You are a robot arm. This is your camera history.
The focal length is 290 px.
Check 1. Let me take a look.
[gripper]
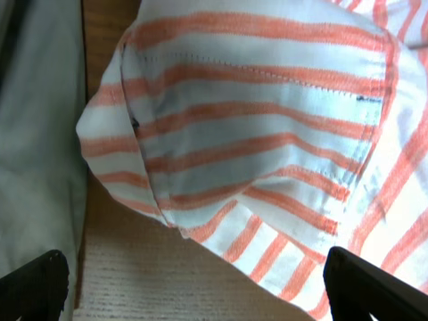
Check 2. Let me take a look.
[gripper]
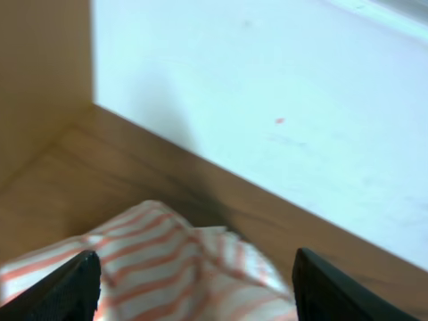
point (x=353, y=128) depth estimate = 44.7 cm
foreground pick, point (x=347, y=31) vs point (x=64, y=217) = point (x=347, y=31)
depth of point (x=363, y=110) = 42.3 cm
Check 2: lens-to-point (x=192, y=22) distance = 42.2 cm
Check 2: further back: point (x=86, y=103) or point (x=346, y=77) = point (x=86, y=103)
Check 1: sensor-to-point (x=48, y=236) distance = 15.2 cm
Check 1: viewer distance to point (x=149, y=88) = 14.5 cm
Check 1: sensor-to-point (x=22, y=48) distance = 15.8 cm
